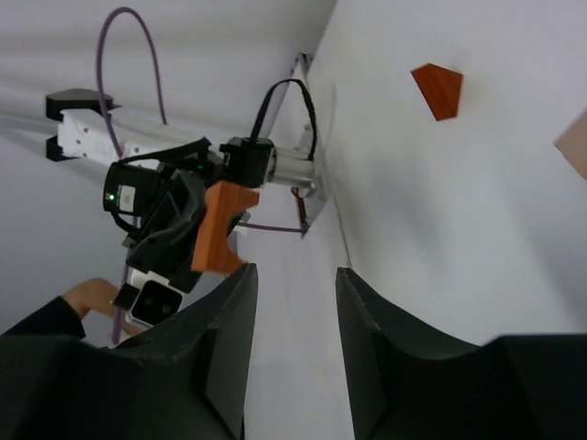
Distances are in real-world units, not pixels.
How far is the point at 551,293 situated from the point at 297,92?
0.68m

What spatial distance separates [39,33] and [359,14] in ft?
2.19

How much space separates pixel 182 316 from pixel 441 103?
345mm

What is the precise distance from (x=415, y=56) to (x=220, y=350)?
1.435 feet

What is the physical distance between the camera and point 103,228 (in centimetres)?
128.6

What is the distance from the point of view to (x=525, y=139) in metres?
0.28

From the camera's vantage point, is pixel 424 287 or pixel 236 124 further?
pixel 236 124

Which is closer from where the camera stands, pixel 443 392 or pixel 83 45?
pixel 443 392

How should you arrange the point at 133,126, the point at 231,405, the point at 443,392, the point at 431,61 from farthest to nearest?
the point at 133,126
the point at 431,61
the point at 231,405
the point at 443,392

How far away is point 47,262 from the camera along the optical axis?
1.38 metres

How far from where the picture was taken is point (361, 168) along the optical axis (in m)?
0.52

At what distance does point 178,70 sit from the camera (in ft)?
2.86

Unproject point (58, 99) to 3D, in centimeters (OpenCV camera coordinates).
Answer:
(-32.2, -16.5, 50.4)

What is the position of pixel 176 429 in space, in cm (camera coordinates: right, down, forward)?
(-2.0, 3.5, 6.1)

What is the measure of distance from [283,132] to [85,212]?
76.9 centimetres

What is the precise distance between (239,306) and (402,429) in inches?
2.32

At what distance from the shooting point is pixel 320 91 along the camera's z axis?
2.309 feet

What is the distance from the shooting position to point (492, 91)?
314mm

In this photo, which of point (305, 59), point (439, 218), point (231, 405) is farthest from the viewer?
point (305, 59)

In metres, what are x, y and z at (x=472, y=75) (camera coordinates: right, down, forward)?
(0.167, -0.134, 0.337)

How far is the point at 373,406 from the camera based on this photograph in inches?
2.89

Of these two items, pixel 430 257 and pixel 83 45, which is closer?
pixel 430 257

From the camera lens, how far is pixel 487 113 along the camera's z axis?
0.32 m
